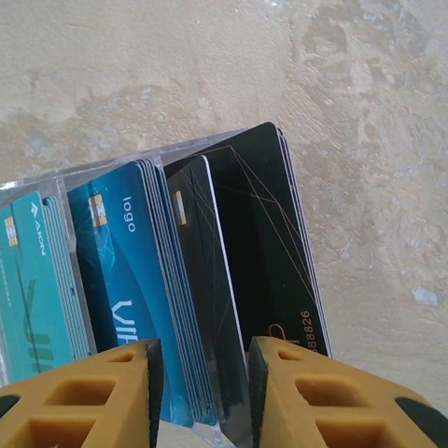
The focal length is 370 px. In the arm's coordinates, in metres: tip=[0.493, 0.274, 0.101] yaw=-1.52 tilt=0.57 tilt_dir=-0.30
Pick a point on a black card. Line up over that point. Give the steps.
Black card: at (211, 299)
Going straight down, the gripper lands at: (190, 332)
Gap right in the image ≈ 0.007 m
Gap up in the image ≈ 0.011 m
Image right, in the arm's axes = (cos(yaw), sin(yaw)) = (cos(-1.52), sin(-1.52)) = (0.051, -0.999)
Image up, in the arm's axes = (-sin(yaw), cos(yaw)) = (0.999, 0.051)
Move = gap right · image right + gap up · image up = 0.007 · (0.051, -0.999) + 0.011 · (0.999, 0.051) = (0.011, -0.006) m
New position = tip + move = (0.493, 0.274) + (0.011, -0.006) = (0.504, 0.268) m
Length of the move = √(0.011² + (-0.006)²) = 0.013 m
Lined up already (within 0.02 m)? 0.013 < 0.02, so yes
